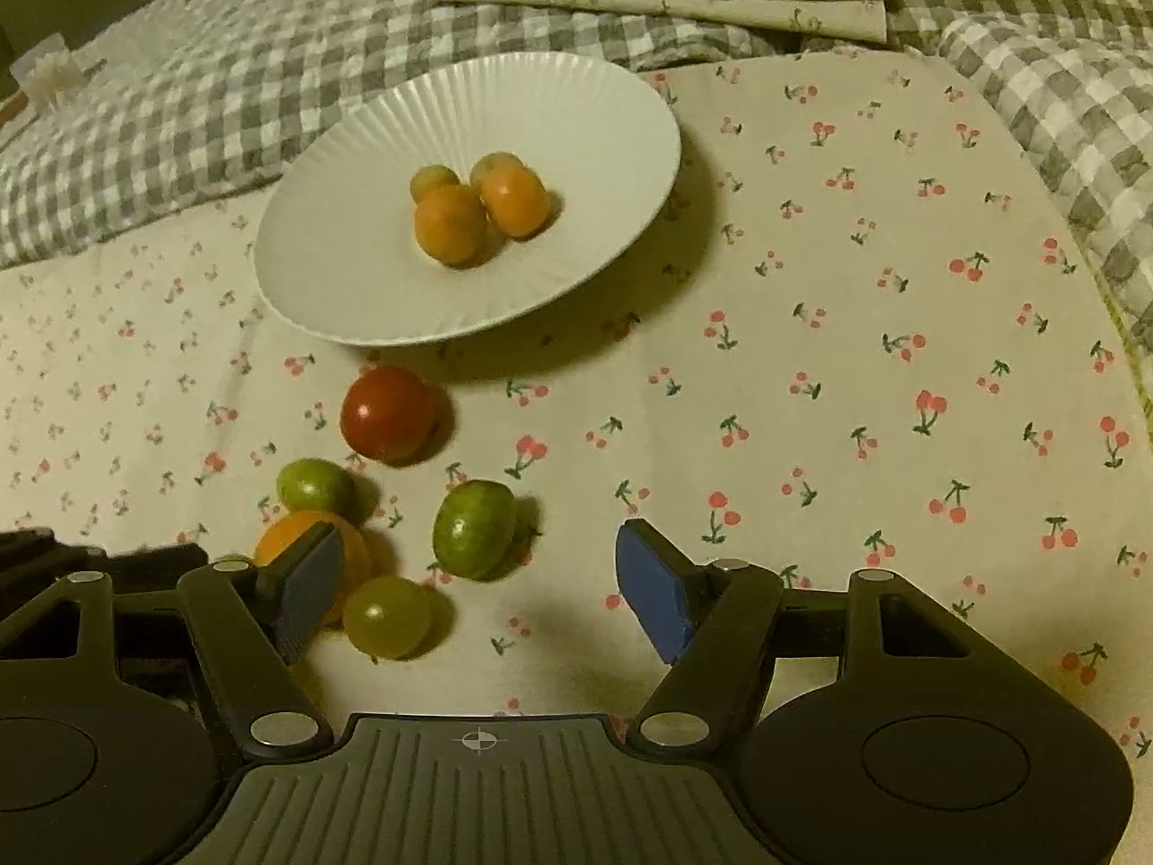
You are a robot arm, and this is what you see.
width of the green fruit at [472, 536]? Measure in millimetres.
about 27 millimetres

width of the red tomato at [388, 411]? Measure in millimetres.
about 37 millimetres

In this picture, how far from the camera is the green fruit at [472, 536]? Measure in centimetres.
about 21.6 centimetres

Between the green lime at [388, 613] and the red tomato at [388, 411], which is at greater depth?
the red tomato

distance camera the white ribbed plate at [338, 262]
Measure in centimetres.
about 32.2 centimetres

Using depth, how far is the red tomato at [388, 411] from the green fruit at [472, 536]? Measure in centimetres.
about 6.3 centimetres

